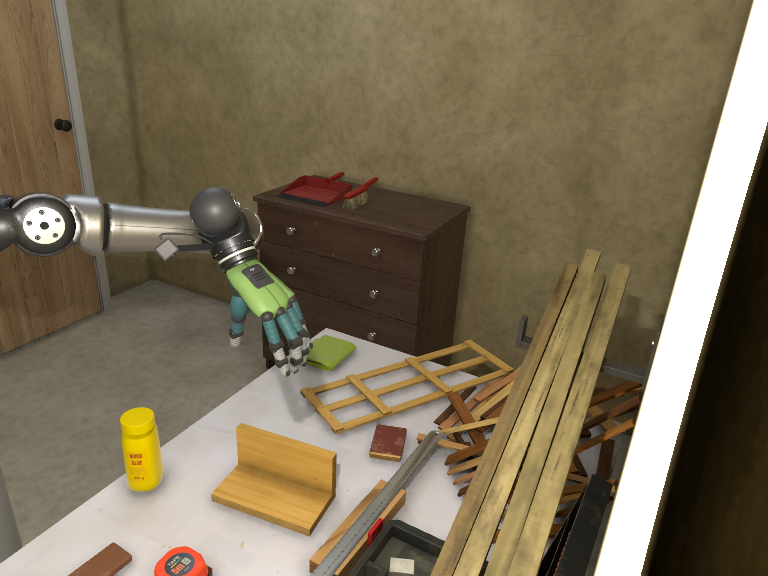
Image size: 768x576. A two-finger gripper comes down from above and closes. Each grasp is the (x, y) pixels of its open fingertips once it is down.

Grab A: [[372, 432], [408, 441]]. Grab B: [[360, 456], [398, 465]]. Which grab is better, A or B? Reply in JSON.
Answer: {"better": "A", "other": "slips"}

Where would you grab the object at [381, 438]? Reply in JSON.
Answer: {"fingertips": [[368, 441], [409, 448]]}

